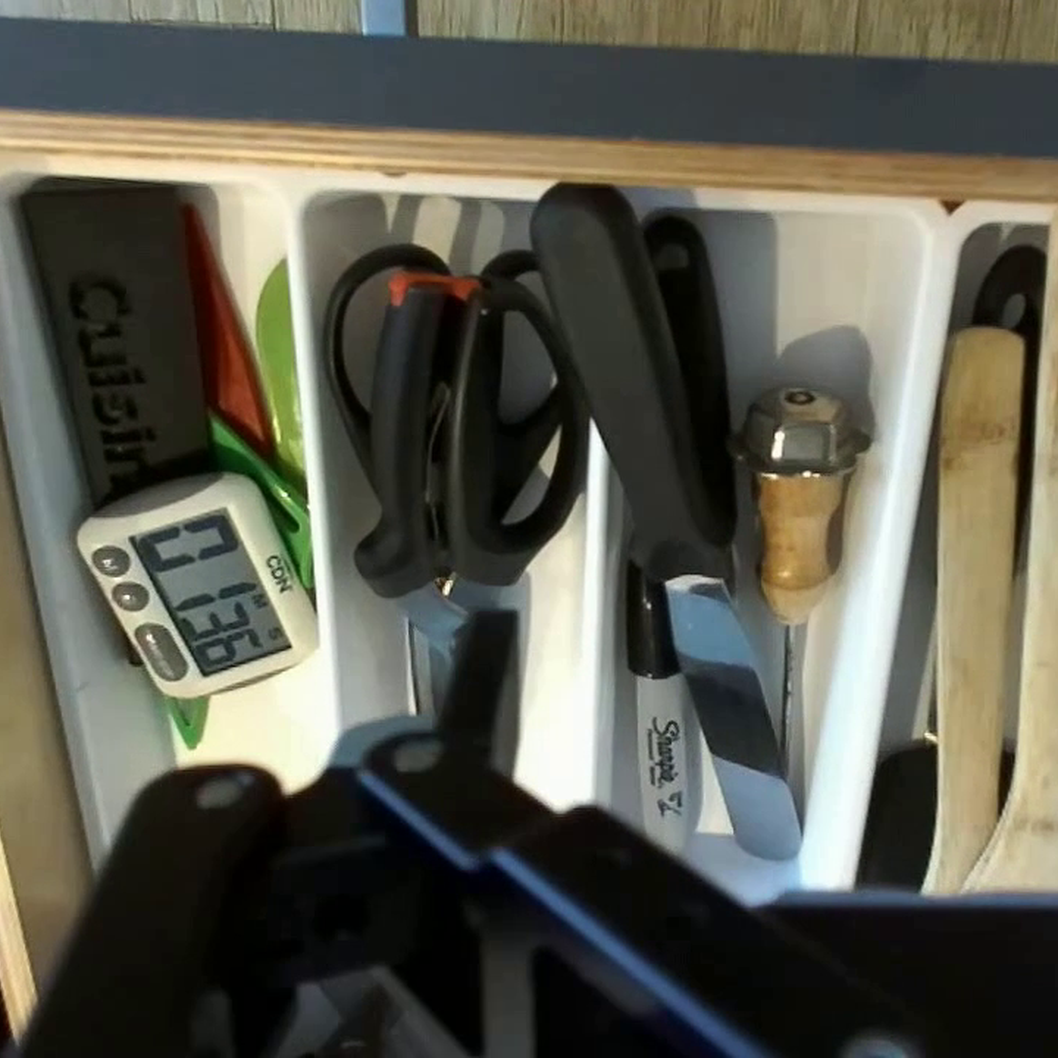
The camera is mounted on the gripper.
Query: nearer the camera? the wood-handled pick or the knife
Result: knife
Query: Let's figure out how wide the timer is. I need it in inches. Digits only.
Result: 2.5
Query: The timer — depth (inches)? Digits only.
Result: 14.9
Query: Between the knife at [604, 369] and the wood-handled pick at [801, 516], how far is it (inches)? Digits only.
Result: 3.5
